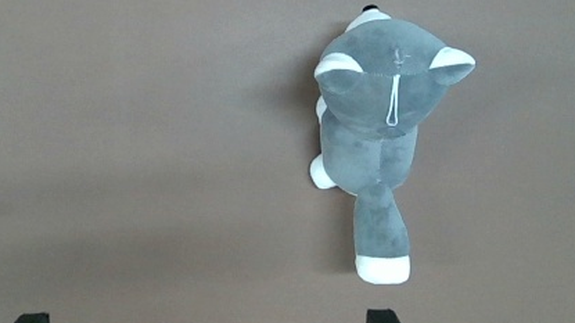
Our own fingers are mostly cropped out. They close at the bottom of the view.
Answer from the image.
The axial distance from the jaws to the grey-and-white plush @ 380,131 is 33.3 cm.
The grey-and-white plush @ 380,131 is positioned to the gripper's right.
